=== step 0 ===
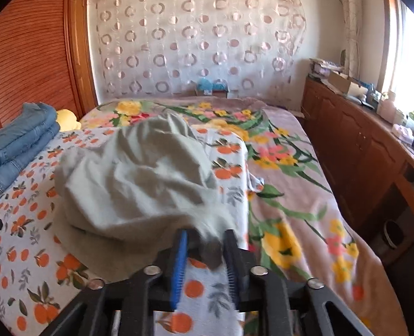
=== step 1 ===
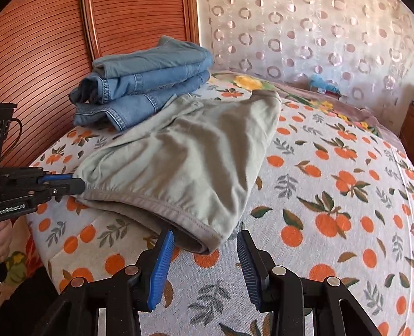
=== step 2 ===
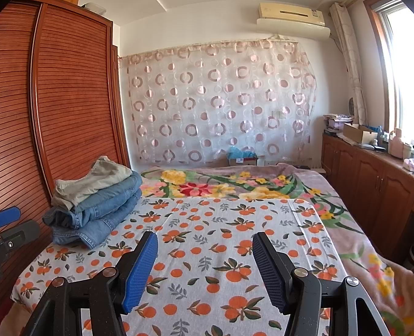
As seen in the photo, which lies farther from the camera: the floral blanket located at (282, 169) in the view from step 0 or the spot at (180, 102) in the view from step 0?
The spot at (180, 102) in the view from step 0.

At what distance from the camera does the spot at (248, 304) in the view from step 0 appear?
5.9 centimeters.

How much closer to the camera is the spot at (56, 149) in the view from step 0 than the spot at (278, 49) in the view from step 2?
133.3 centimeters.

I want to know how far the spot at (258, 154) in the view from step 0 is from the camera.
85.8 centimeters.

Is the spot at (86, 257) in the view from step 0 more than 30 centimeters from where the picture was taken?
No.

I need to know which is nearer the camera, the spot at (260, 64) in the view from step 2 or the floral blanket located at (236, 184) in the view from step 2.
The floral blanket located at (236, 184) in the view from step 2.

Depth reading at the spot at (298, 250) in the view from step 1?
13.6 centimeters.

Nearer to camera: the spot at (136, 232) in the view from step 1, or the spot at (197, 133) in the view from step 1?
The spot at (136, 232) in the view from step 1.

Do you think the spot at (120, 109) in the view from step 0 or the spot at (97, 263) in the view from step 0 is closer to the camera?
The spot at (97, 263) in the view from step 0.

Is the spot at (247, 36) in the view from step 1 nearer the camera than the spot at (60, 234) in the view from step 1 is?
No.

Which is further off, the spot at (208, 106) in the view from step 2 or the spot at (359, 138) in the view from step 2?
The spot at (208, 106) in the view from step 2.

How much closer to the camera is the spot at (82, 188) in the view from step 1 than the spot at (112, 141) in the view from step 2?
111.2 centimeters.

